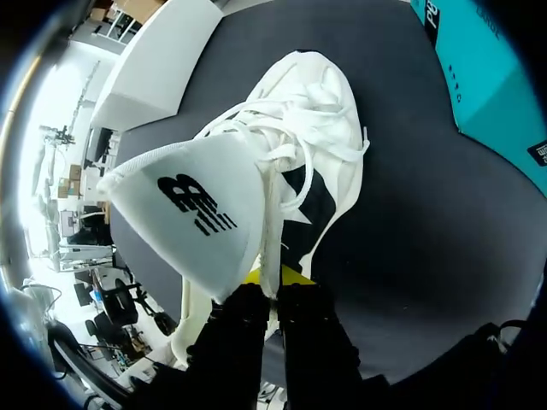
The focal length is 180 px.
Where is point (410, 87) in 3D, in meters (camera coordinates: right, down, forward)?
(0.145, -0.122, 0.122)

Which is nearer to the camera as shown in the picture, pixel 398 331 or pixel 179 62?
pixel 398 331

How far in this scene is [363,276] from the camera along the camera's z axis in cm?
14.5

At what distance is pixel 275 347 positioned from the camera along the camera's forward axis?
180 mm

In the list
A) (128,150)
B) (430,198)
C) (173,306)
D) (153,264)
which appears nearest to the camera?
(430,198)

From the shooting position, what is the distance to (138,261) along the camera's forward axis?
33.3 cm

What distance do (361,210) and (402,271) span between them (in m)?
0.073

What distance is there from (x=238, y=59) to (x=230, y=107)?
9.8 centimetres

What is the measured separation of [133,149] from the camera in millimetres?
355

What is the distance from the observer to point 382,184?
14.1 centimetres

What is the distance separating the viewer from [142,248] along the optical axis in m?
0.317

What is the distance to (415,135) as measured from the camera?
125 mm

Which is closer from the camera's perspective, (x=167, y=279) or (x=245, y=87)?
(x=245, y=87)

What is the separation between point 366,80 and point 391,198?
0.127 metres

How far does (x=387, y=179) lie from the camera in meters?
0.139

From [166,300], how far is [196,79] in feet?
1.439

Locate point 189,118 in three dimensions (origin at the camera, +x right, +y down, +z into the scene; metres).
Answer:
(-0.140, -0.137, 0.251)
